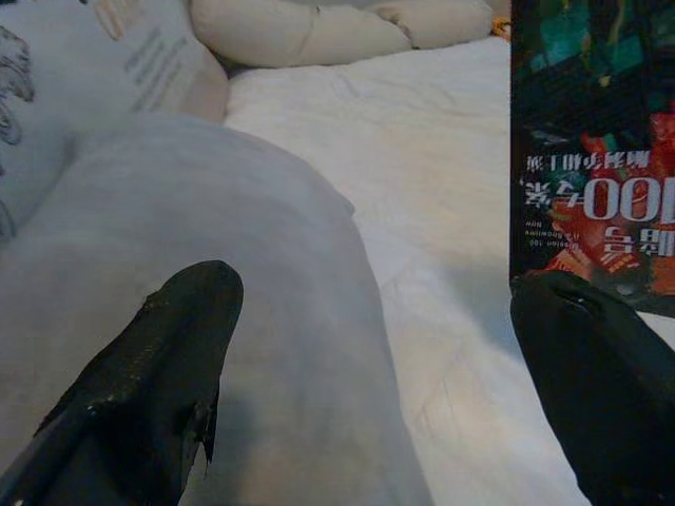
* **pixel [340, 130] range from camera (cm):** 68.6
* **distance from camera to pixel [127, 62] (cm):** 47.8
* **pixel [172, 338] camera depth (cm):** 6.9
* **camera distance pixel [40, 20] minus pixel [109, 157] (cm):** 9.6
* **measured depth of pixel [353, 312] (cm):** 20.2
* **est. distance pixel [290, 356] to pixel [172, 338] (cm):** 9.2
